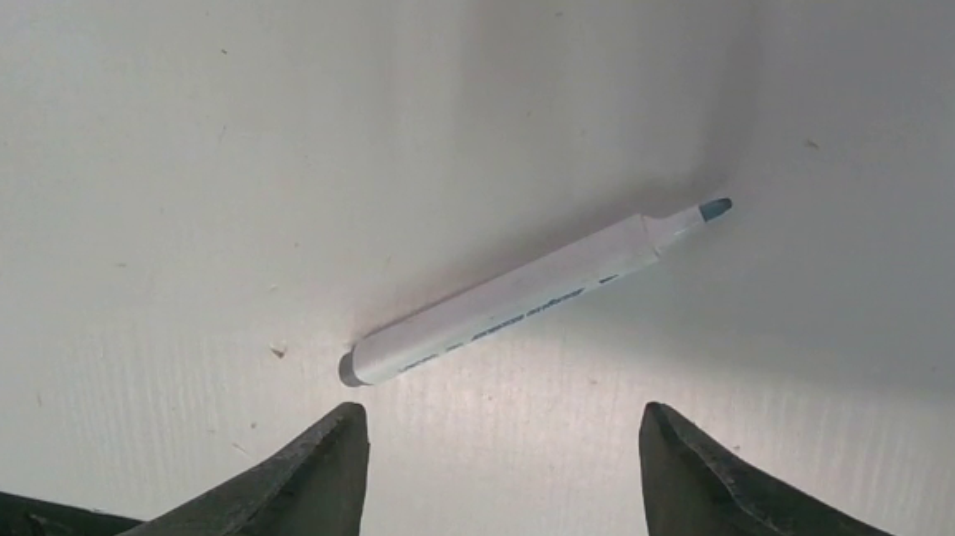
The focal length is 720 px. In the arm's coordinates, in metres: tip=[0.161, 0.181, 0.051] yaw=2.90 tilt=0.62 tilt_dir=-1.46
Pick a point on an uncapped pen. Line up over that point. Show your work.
Uncapped pen: at (517, 291)
Going straight down, the gripper lands at: (546, 345)
Gap right in the picture ≈ -0.007 m
Gap up in the picture ≈ 0.016 m
Picture right, in the arm's axes = (cos(yaw), sin(yaw)) = (cos(2.90), sin(2.90)) = (-0.971, 0.239)
Picture up, in the arm's axes = (-sin(yaw), cos(yaw)) = (-0.239, -0.971)
Move = gap right × picture right + gap up × picture up = -0.007 × (-0.971, 0.239) + 0.016 × (-0.239, -0.971) = (0.003, -0.017) m
Goal = tip + move = (0.161, 0.181) + (0.003, -0.017) = (0.164, 0.164) m
Length of the move = √(0.003² + (-0.017)²) = 0.017 m
Lined up already (within 0.02 m)? 0.017 < 0.02, so yes
